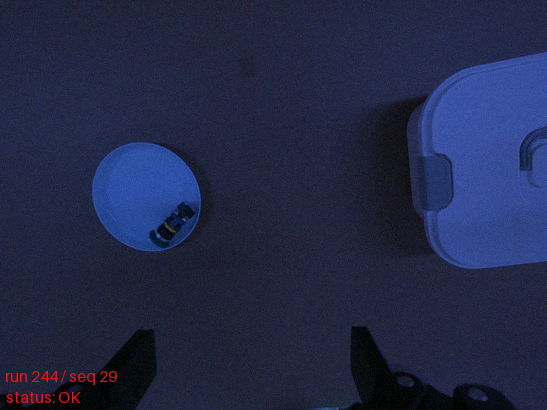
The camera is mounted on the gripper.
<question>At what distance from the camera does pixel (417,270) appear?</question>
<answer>57.2cm</answer>
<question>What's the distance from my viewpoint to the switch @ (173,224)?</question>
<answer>53.8cm</answer>
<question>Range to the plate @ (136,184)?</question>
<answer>56.5cm</answer>
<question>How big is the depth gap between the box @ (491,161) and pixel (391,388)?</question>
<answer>27.3cm</answer>
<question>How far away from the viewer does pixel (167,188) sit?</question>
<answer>56.2cm</answer>
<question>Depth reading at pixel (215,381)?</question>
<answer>65.1cm</answer>
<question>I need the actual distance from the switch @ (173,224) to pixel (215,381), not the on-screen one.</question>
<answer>34.0cm</answer>
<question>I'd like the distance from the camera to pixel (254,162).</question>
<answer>54.6cm</answer>
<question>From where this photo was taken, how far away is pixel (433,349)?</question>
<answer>60.6cm</answer>
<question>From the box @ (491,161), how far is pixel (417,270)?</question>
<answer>25.5cm</answer>
